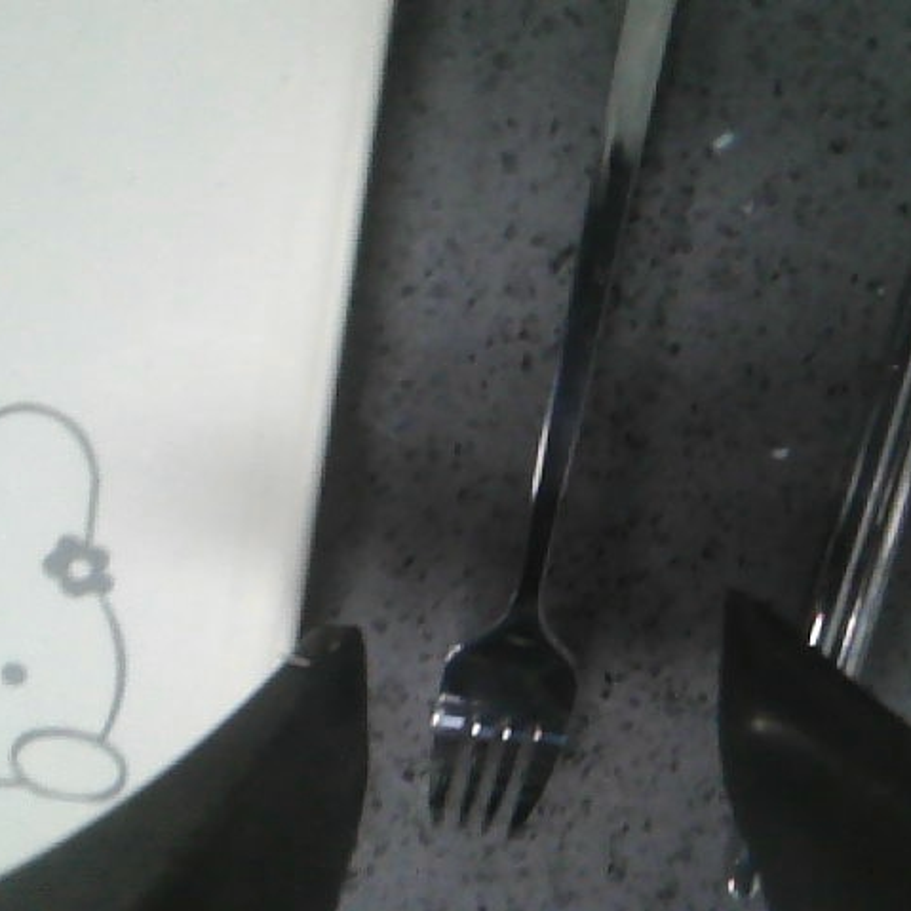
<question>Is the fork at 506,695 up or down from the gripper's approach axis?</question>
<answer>Down</answer>
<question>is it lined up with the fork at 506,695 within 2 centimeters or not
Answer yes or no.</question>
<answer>No</answer>
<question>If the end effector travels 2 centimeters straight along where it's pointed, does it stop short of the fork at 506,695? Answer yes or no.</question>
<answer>Yes</answer>
